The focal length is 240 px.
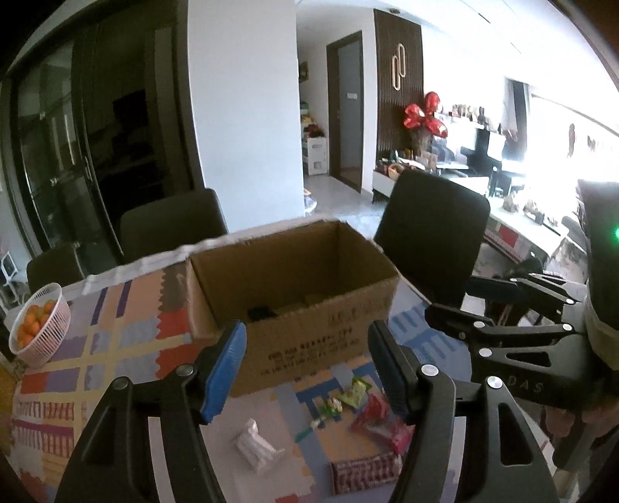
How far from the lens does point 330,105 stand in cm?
288.9

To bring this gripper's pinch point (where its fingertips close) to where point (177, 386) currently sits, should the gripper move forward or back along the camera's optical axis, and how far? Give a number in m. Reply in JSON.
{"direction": "back", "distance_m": 0.065}

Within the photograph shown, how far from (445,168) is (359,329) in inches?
125.92

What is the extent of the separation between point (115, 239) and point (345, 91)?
10.545 ft

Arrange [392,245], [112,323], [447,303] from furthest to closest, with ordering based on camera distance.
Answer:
[392,245], [447,303], [112,323]

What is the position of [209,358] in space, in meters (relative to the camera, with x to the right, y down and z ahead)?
(-0.039, 0.038, 0.084)

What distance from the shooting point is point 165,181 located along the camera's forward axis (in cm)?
132.1

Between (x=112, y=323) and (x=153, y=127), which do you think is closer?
(x=112, y=323)

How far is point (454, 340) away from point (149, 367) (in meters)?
0.517

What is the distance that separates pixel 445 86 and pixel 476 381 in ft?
11.037

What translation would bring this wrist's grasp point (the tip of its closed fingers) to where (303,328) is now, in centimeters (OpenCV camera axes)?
(-0.3, 3.1, 10.2)

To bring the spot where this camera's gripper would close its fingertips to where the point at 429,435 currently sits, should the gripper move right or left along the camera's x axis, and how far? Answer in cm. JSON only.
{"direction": "right", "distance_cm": 3.3}

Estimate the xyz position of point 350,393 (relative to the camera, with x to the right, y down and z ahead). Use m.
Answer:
(0.057, 0.170, 0.274)

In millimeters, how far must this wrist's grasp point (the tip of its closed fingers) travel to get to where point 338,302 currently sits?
102

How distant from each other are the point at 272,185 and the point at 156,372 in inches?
49.58

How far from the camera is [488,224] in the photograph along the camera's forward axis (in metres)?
1.548

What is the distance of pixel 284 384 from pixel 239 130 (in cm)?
125.6

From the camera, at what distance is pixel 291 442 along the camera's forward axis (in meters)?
0.233

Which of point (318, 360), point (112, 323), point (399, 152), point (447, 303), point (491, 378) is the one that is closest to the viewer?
point (491, 378)

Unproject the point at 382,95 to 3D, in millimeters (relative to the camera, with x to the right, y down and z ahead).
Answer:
(771, -1718, 1903)

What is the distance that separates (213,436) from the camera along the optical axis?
232mm

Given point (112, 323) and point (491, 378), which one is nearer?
point (491, 378)

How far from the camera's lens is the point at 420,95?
1974mm

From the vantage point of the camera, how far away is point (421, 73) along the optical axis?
180.1 centimetres

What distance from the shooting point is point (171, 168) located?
1238 mm

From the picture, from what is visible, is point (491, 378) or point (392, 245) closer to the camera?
point (491, 378)

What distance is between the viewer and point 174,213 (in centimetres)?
66.4
